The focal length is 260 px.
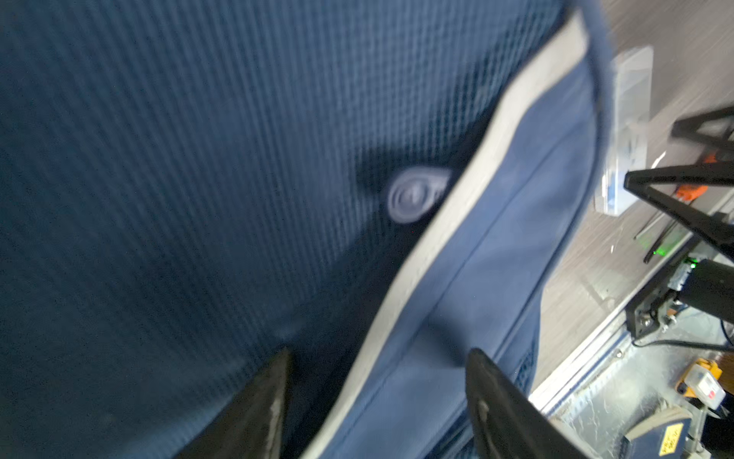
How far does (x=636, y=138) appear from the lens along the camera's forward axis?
0.233 meters

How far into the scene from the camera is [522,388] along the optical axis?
0.508 feet

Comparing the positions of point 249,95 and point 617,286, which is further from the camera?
point 617,286

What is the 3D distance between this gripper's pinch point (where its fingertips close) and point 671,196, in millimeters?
228

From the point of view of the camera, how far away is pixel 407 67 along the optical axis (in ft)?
0.173

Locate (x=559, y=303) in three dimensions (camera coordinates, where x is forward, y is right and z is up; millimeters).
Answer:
(272, 197, -82)

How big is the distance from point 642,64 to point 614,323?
0.938 feet

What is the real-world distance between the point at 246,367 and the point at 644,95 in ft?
1.155

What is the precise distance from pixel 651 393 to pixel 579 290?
16.35 inches

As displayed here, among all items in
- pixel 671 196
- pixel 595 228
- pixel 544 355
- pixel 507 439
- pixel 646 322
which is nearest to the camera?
pixel 507 439

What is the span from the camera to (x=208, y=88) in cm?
4.9

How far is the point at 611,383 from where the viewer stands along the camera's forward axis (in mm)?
386

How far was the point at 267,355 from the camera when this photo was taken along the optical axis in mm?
84

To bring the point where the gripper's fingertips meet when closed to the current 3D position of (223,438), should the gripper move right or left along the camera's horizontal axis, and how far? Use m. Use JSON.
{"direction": "left", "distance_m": 0.033}

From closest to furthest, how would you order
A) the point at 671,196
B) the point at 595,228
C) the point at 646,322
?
the point at 671,196
the point at 595,228
the point at 646,322

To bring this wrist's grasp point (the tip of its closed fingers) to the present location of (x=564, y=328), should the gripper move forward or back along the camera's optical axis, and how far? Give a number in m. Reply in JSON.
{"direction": "forward", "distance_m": 0.196}

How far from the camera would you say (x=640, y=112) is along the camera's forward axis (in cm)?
23.1

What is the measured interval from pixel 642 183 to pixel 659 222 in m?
0.192

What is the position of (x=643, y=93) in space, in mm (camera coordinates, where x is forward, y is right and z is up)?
(228, 239, 105)

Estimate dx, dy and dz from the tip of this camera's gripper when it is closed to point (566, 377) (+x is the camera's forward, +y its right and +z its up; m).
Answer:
(0.231, 0.245, -0.135)

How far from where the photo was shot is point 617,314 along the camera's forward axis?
0.332 meters

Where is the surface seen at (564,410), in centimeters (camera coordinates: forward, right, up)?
(34.7, 25.7, -24.1)

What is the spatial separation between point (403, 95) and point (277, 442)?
0.097 m

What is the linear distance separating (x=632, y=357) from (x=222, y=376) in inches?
21.74

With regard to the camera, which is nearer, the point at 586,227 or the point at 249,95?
the point at 249,95

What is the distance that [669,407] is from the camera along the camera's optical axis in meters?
0.503

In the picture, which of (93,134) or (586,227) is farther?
(586,227)
